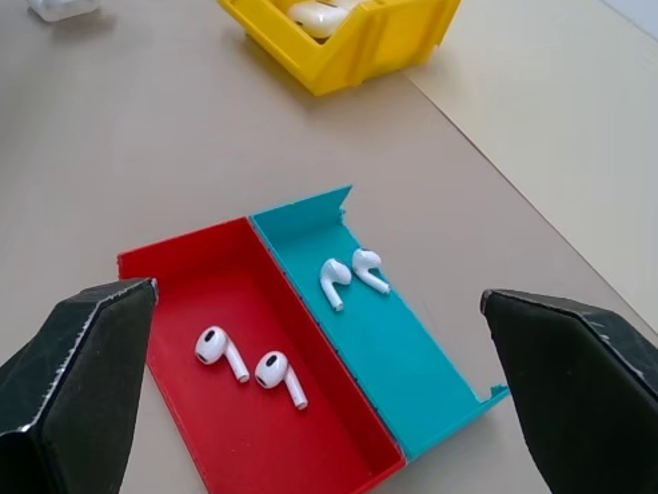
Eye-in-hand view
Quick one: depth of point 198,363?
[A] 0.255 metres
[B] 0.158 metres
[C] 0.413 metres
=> A
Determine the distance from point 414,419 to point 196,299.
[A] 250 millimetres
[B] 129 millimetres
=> B
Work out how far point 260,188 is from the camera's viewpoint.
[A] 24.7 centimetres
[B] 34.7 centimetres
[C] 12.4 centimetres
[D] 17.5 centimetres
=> B
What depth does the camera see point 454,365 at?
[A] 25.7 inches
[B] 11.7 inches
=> B
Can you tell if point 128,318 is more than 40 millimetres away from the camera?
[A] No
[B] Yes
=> B
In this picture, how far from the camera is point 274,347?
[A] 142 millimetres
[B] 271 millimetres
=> B
